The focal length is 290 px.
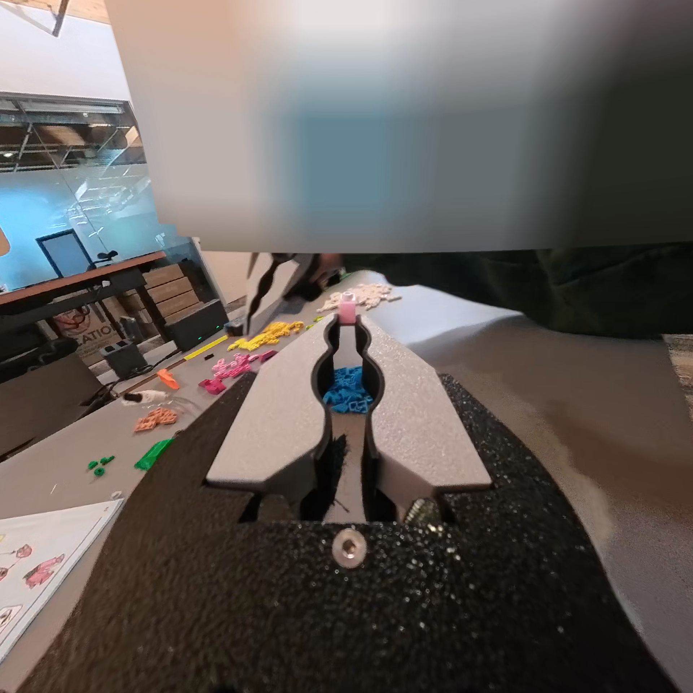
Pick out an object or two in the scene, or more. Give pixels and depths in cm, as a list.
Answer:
- worktop [525,375]: 25.0 cm
- small pale pink brick [347,312]: 13.9 cm

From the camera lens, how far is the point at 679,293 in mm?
216

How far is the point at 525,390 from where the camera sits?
23.4 cm

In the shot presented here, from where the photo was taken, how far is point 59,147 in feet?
9.573

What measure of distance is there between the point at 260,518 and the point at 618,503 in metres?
0.185

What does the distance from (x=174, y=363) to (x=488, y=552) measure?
22.16 inches

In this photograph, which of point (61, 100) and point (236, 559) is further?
point (61, 100)

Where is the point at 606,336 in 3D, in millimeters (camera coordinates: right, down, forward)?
(239, -9, 267)

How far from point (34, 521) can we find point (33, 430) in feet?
0.936

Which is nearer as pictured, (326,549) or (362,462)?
(326,549)

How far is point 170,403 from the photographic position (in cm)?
37.0

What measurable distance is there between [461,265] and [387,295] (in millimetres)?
226

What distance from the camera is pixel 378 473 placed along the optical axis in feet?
0.236

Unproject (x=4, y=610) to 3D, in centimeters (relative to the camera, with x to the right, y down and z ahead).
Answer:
(-20.8, 16.1, 17.7)

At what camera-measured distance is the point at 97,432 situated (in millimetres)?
352

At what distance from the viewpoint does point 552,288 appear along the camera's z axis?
275 millimetres

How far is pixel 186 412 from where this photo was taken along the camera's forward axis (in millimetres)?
341

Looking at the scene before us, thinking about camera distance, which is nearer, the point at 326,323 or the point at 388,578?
the point at 388,578
